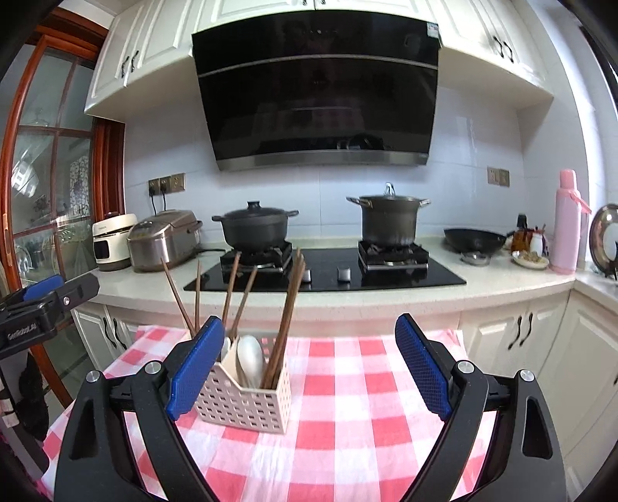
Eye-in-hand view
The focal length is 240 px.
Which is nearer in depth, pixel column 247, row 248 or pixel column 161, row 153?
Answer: pixel column 247, row 248
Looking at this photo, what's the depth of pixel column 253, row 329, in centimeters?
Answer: 54.9
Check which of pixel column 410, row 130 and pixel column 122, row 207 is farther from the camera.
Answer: pixel column 122, row 207
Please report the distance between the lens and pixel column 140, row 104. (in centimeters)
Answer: 82.9
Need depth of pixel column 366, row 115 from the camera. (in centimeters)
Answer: 77.3
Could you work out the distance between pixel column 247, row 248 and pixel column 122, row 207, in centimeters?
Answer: 102.0
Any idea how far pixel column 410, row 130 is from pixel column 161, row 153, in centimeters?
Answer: 122.7
